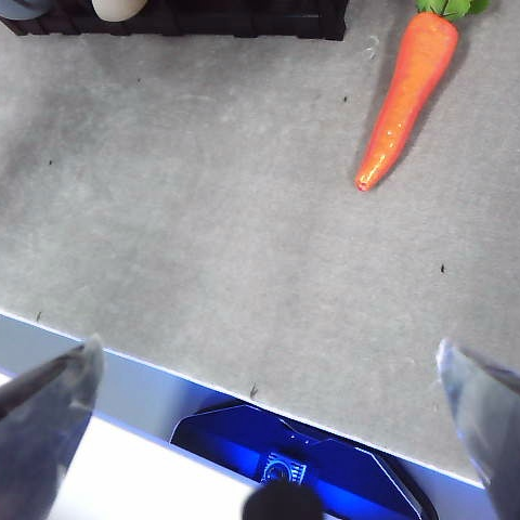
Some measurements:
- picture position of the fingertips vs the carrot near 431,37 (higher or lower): lower
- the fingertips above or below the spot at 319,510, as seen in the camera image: above
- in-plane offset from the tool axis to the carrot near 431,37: 11.4cm to the right, 9.3cm up
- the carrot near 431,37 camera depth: 35.6cm
